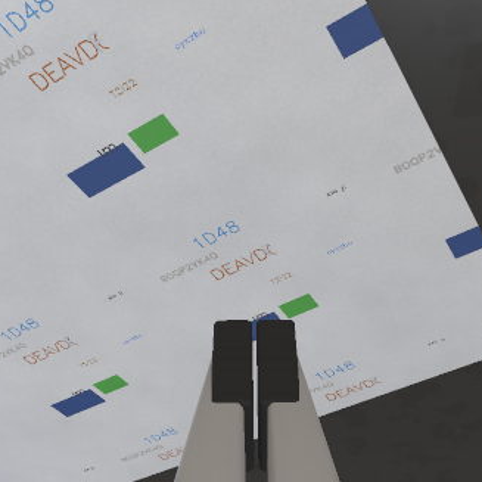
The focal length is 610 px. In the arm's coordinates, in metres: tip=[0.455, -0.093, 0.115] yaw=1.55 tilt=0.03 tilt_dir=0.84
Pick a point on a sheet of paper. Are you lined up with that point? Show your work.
Sheet of paper: at (143, 186)
Spot straight below the gripper: (245, 124)
Offset right in the picture ≈ -0.026 m
Offset up in the picture ≈ -0.018 m
Picture right, in the arm's axes = (cos(yaw), sin(yaw)) = (cos(1.55), sin(1.55)) = (0.021, 1.000)
Picture up, in the arm's axes = (-sin(yaw), cos(yaw)) = (-1.000, 0.021)
Move = offset right × picture right + offset up × picture up = -0.026 × (0.021, 1.000) + (-0.018) × (-1.000, 0.021) = (0.017, -0.026) m
Target = tip + move = (0.455, -0.093) + (0.017, -0.026) = (0.472, -0.119) m
Length of the move = √(0.017² + (-0.026)²) = 0.031 m
Lined up (within 0.02 m)? 0.031 ≥ 0.02, so no
